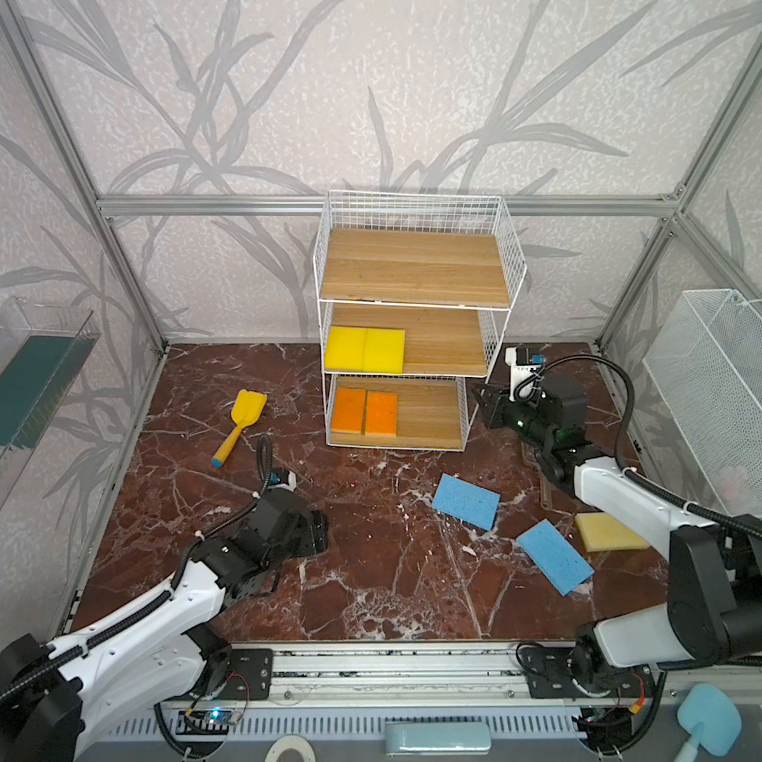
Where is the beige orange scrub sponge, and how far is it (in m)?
(347, 414), 1.060 m
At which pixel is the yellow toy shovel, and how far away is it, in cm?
(246, 410), 109.0 cm
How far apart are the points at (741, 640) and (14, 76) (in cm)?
122.2
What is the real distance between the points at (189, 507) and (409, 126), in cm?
85.2
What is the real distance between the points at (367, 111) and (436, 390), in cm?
60.8
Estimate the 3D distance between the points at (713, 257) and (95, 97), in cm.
115.5
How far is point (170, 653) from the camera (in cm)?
60.7
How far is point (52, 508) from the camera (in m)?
0.864
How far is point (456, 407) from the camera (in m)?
1.104
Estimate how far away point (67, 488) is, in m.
0.910
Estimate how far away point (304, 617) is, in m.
0.810
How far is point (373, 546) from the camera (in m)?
0.896
